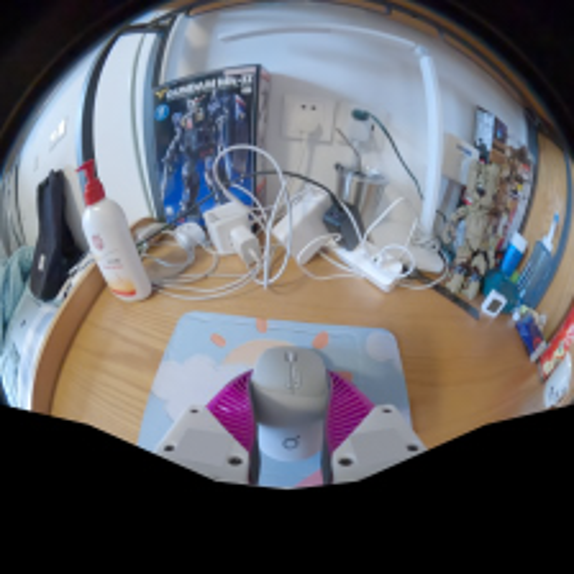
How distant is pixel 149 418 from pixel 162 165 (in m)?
0.380

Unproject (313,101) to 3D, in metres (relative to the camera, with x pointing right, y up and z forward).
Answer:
(0.045, 0.312, 0.277)

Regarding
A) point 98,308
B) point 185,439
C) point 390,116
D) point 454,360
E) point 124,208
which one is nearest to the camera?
point 185,439

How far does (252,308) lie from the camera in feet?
0.879

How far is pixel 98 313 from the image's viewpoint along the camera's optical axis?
0.240m

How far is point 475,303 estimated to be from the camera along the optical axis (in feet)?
0.932

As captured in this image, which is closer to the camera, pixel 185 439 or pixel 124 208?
pixel 185 439

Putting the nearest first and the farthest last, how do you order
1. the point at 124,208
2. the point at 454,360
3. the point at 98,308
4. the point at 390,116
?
the point at 454,360 < the point at 98,308 < the point at 390,116 < the point at 124,208

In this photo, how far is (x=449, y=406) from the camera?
17.0 cm

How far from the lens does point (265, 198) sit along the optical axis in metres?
0.403

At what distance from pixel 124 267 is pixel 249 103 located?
0.280m

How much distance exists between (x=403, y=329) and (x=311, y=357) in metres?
0.172

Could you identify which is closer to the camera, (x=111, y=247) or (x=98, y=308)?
(x=111, y=247)

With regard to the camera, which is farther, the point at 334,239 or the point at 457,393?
the point at 334,239

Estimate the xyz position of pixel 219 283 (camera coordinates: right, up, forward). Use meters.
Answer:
(-0.093, 0.004, 0.297)

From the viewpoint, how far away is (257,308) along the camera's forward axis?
0.268 m

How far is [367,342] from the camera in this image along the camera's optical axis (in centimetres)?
23.7

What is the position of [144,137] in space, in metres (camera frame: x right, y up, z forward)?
(-0.269, 0.281, 0.279)

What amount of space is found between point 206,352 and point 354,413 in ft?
0.569

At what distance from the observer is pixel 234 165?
30.7cm

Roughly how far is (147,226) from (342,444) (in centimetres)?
45.5

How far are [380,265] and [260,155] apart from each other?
0.255 metres

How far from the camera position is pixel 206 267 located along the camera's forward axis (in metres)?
0.319
